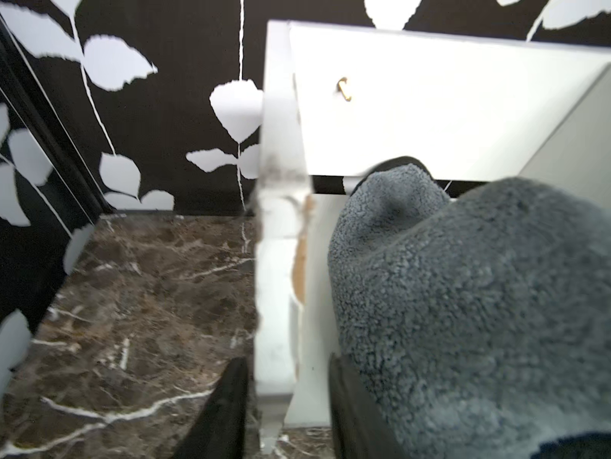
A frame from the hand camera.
Which one is less deep in the scene, the point at column 162, row 314 or the point at column 403, row 168?
[1] the point at column 403, row 168
[2] the point at column 162, row 314

[1] the point at column 403, row 168

At what distance from the camera does the point at column 145, row 311 appear?
[1] 13.2 cm
[2] 22.5 cm
[3] 38.5 cm
[4] 7.7 cm

[3] 38.5 cm

Checking: how far is the point at column 33, row 414 from my camera right now?
[1] 16.1 cm
[2] 29.4 cm

[2] 29.4 cm

How far away does the point at column 444, row 21 sit from the point where this was shot?
[1] 34.6 cm
[2] 16.0 cm
[3] 7.4 cm

[1] 34.6 cm

Estimate, in the real 3D scene, the distance from the point at column 444, row 21 to the point at column 107, row 97.
[1] 24.4 cm
[2] 48.9 cm

[2] 48.9 cm

What depth does the camera see the point at column 107, row 97 at?
[1] 23.7 cm
[2] 36.5 cm

[2] 36.5 cm

Estimate the camera's range to the point at column 467, row 23.
[1] 35.2 cm
[2] 69.2 cm
[3] 17.9 cm

[1] 35.2 cm

Length of the straight line joining the point at column 403, row 168 and the point at column 467, row 23?
[1] 63.6 cm
[2] 31.8 cm

[2] 31.8 cm

